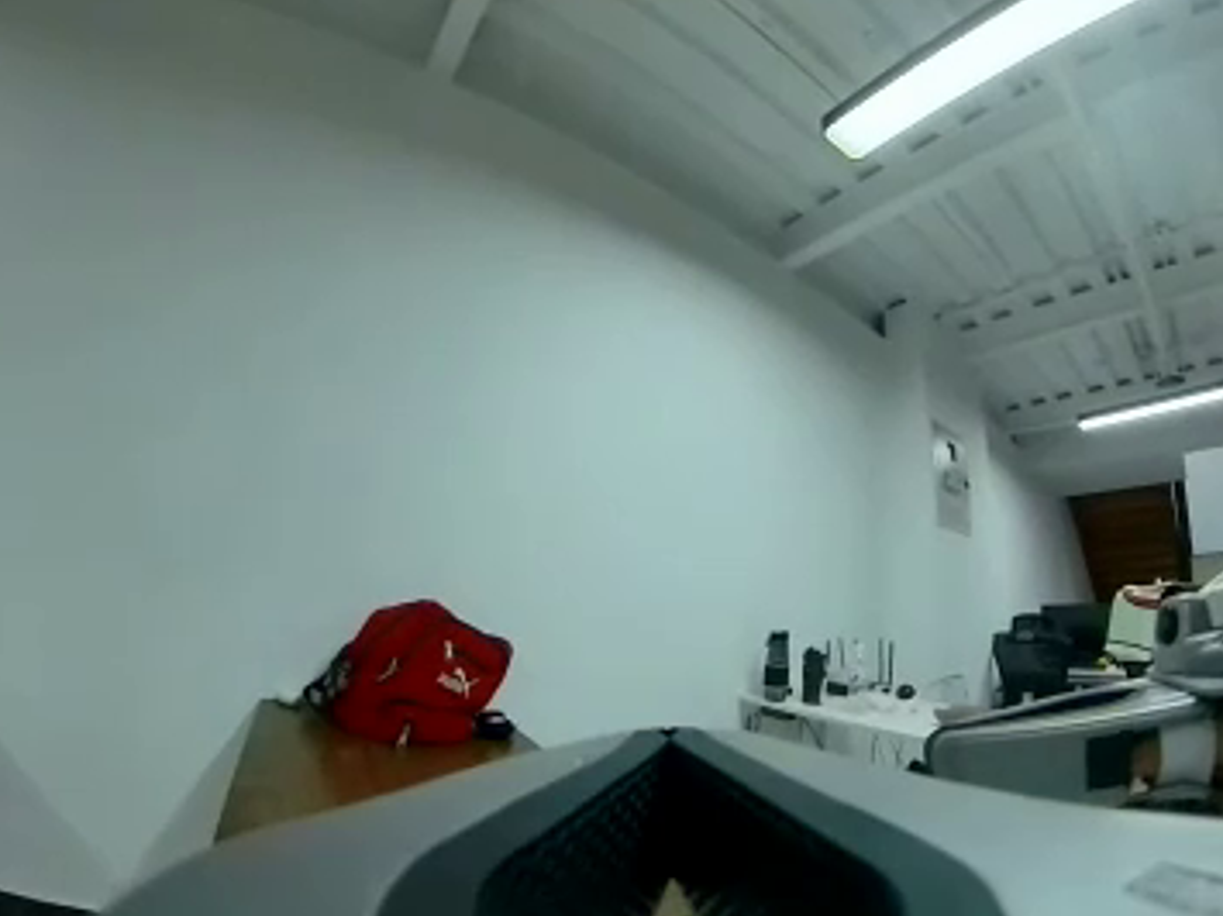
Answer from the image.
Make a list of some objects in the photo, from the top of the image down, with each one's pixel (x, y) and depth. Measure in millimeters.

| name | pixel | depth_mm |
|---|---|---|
| black office chair | [1031, 659] | 2601 |
| red backpack | [418, 673] | 994 |
| white desk | [862, 724] | 1380 |

